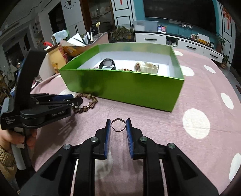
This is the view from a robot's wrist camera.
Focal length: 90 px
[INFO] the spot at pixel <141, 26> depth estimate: 134 centimeters
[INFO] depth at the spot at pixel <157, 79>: 12 centimeters
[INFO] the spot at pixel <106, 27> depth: 293 centimeters
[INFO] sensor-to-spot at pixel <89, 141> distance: 7 centimeters
